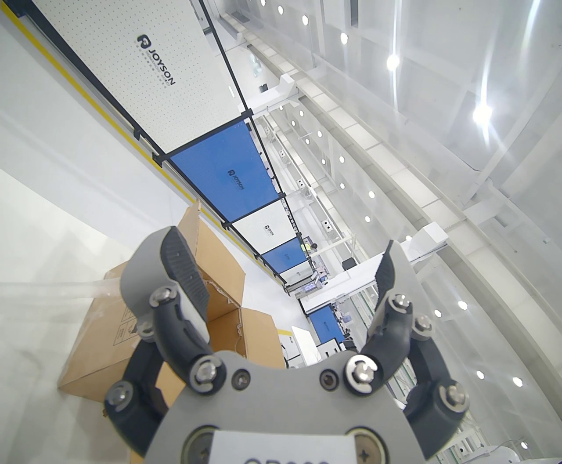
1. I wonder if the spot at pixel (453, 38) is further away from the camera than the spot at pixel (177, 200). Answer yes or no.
yes
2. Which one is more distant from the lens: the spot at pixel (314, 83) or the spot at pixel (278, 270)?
the spot at pixel (314, 83)
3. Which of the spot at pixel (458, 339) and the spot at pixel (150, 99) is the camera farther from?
the spot at pixel (458, 339)
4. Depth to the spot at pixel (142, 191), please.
5.7 feet
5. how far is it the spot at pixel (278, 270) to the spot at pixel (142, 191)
13.6 feet
